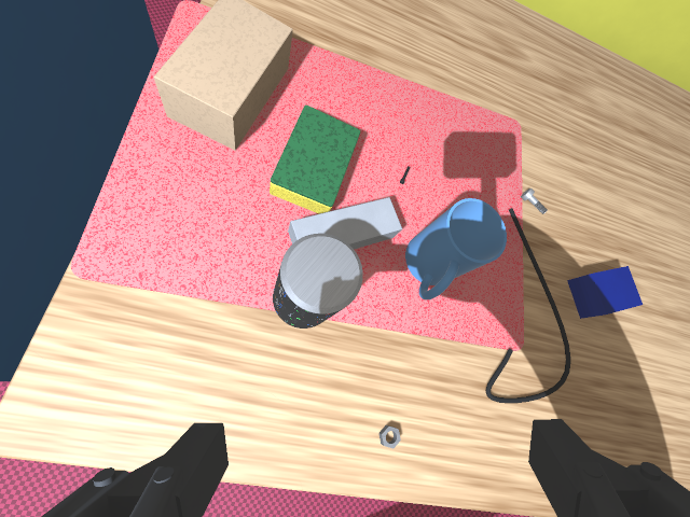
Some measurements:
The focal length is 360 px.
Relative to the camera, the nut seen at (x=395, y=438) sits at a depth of 15 in.
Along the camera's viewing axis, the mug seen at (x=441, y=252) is 14 in out.
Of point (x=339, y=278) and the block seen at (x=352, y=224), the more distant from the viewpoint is the block seen at (x=352, y=224).
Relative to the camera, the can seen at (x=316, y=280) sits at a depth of 11 in.
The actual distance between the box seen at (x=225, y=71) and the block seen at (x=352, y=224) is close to 8 in.
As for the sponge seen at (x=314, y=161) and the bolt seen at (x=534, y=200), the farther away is the bolt.
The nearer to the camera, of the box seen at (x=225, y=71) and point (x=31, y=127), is the box seen at (x=225, y=71).
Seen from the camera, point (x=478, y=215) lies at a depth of 15 in.
